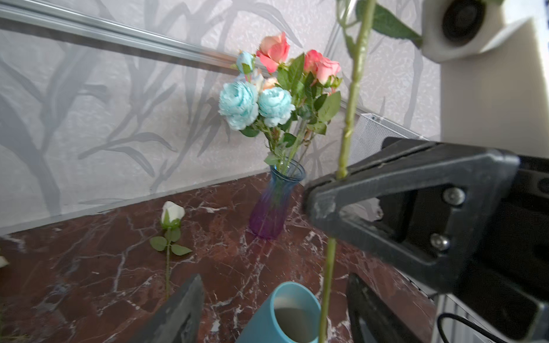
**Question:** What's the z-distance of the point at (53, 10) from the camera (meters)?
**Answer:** approx. 0.299 m

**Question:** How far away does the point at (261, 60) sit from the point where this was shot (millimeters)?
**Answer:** approx. 434 mm

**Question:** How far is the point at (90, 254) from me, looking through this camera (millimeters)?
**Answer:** approx. 415 mm

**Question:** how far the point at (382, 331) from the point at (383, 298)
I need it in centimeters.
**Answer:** approx. 63.6 cm

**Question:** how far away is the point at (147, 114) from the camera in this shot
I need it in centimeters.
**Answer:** approx. 49.1 cm

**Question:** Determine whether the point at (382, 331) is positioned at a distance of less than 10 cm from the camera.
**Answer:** yes

